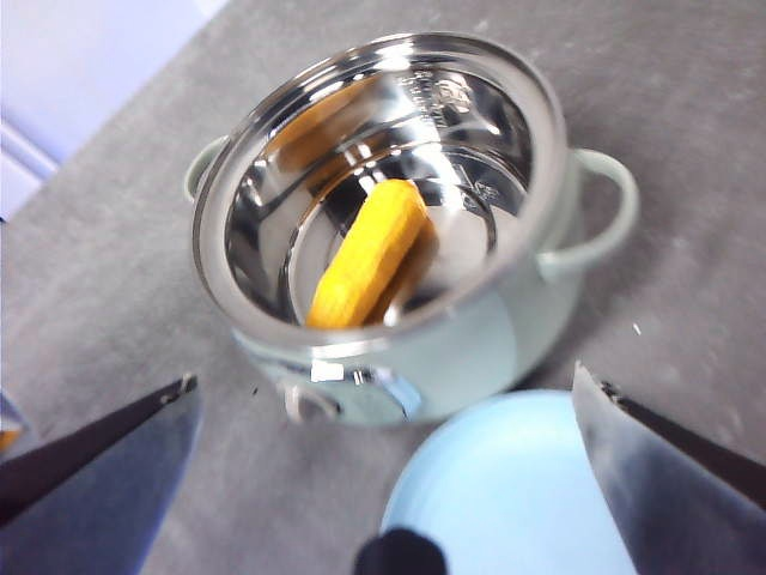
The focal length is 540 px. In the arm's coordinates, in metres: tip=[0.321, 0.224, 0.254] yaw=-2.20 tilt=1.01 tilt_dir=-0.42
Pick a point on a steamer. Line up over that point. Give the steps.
Steamer: pixel (479, 347)
Where the gripper would land: (507, 549)
Error right in the image ~ 0.005 m, after correcting for the viewing angle (in raw pixels, the point is left of the landing spot)
Error up in the image ~ 0.084 m
Image right, in the arm's axes = (cos(yaw), sin(yaw)) = (cos(-2.20), sin(-2.20)) = (-0.589, -0.808)
Image up, in the arm's axes = (-sin(yaw), cos(yaw)) = (0.808, -0.589)
Move = error right * image right + error up * image up = 0.005 * (-0.589, -0.808) + 0.084 * (0.808, -0.589) = (0.065, -0.054) m
Goal = tip + move = (0.321, 0.224) + (0.065, -0.054) = (0.386, 0.170) m
Length of the move = sqrt(0.065**2 + (-0.054)**2) = 0.085 m
Lined up before moving (within 0.02 m)? 0.085 >= 0.02, so no
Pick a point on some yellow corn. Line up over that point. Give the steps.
Yellow corn: pixel (365, 252)
Where the gripper would land: (507, 549)
Error right in the image ~ -0.065 m
Error up in the image ~ 0.167 m
Image right, in the arm's axes = (cos(yaw), sin(yaw)) = (cos(-2.20), sin(-2.20)) = (-0.589, -0.808)
Image up, in the arm's axes = (-sin(yaw), cos(yaw)) = (0.808, -0.589)
Move = error right * image right + error up * image up = -0.065 * (-0.589, -0.808) + 0.167 * (0.808, -0.589) = (0.173, -0.046) m
Goal = tip + move = (0.321, 0.224) + (0.173, -0.046) = (0.494, 0.178) m
Length of the move = sqrt(0.173**2 + (-0.046)**2) = 0.179 m
Lined up before moving (within 0.02 m)? 0.179 >= 0.02, so no
